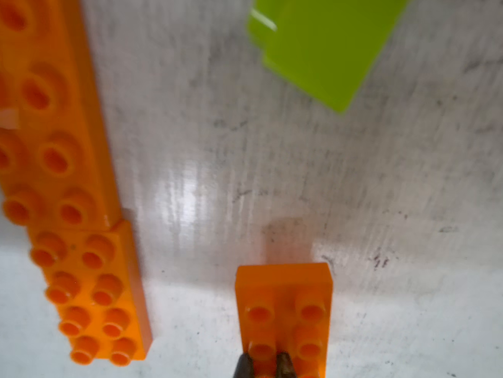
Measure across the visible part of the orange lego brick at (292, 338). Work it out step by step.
True size ≈ 3.1 cm
Edge pixels: (242, 341), (328, 337)
Size in the image = √((328 − 242)² + (341 − 337)²) = 86 px
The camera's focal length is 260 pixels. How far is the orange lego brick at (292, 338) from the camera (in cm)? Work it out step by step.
Distance from the camera = focal length × true size / size in the image = 260 × 3.1 / 86 = 9.4 cm
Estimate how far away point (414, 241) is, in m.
0.11
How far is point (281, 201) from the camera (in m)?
0.10
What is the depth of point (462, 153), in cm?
9.4
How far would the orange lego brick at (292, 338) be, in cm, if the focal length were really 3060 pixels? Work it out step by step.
Distance from the camera = focal length × true size / size in the image = 3060 × 3.1 / 86 = 110.3 cm
